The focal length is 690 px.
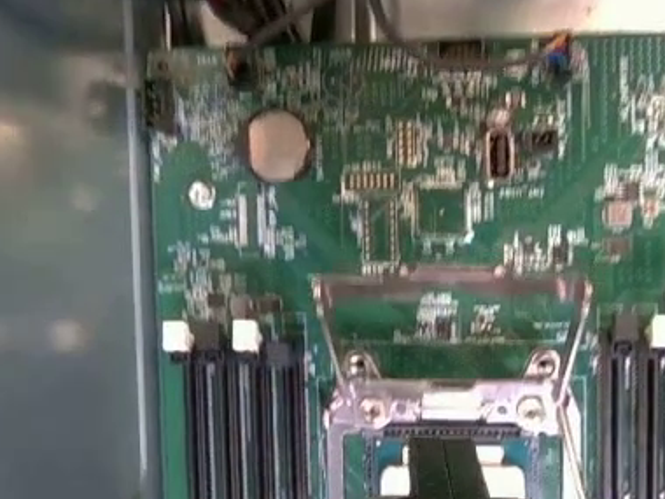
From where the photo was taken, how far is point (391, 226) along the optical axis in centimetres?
20.5

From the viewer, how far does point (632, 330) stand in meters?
0.177

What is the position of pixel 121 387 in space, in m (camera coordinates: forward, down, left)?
(0.204, 0.040, 0.060)

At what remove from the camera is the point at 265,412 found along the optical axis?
8.35 inches

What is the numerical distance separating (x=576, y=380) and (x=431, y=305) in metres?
0.048

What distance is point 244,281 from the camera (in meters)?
0.214

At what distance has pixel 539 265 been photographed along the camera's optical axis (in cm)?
19.8

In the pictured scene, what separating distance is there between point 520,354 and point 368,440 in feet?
0.172

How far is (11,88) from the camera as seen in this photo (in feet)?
0.509

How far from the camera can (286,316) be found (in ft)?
0.698

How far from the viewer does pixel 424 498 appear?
0.375 ft

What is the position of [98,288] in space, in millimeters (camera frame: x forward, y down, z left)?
(193, 10, 63)

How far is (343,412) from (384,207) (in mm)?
62

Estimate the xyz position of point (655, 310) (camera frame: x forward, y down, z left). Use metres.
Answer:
(0.193, 0.018, -0.094)

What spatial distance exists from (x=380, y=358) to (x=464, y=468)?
0.079m

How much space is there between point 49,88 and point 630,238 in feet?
0.522

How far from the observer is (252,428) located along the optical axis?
0.699 feet

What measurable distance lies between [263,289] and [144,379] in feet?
0.148

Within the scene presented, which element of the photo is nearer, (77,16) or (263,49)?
(77,16)

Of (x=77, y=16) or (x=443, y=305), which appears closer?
(x=77, y=16)
